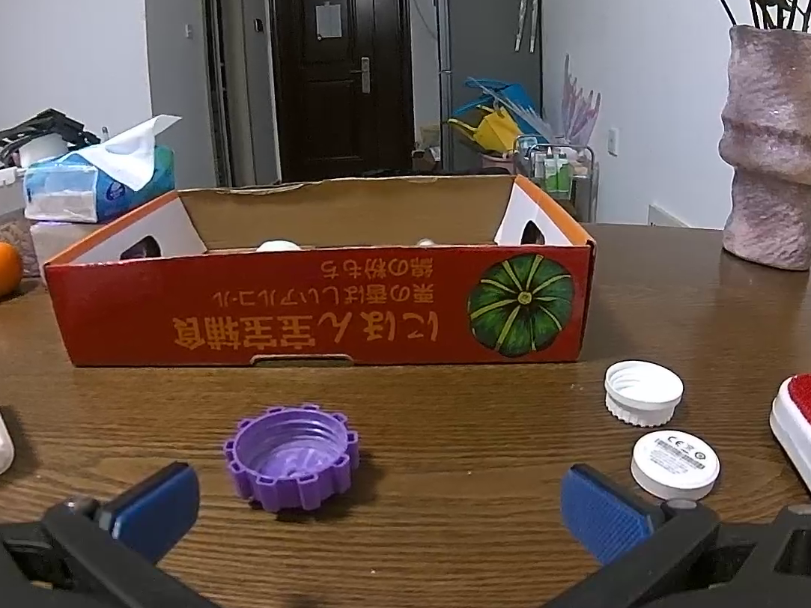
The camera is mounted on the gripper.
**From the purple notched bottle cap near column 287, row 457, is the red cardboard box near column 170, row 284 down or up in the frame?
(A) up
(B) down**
A

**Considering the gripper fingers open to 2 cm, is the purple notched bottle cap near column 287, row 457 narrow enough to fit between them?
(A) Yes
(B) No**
B

